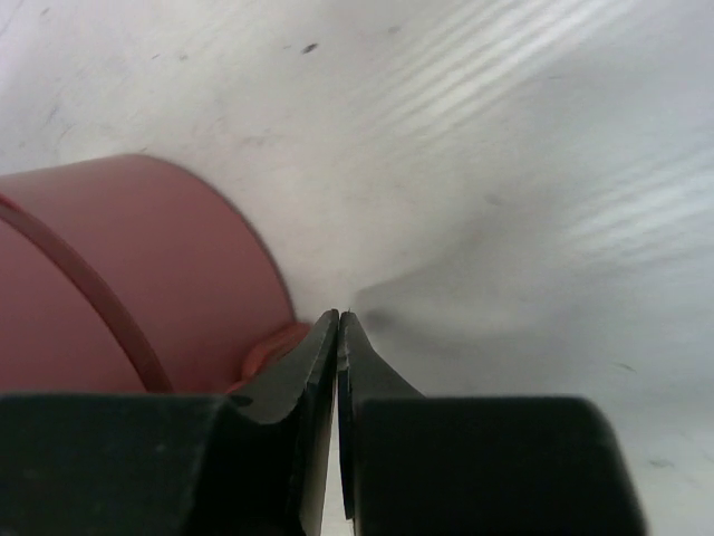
How do the surface at (78, 156) and the surface at (324, 237) compare, which is closer to the camera?

The surface at (324, 237) sits closer.

Please tell me the depth of the surface at (585, 86) as seen from the camera. A rough figure will do.

I'd say 11 centimetres.

What's the difference between how far the surface at (316, 144) is and how far the surface at (647, 107) is from the camera? A rough figure will do.

By about 4 centimetres.

How far away does the surface at (273, 93) sit from the point where this was shot? A rough figure will do.

That's 15 centimetres.

Estimate depth: the surface at (324, 136). A rough figure will do.

The surface at (324, 136) sits about 15 centimetres away.

Say how far the surface at (316, 144) is from the surface at (324, 237). A rough figure will do.

My estimate is 3 centimetres.

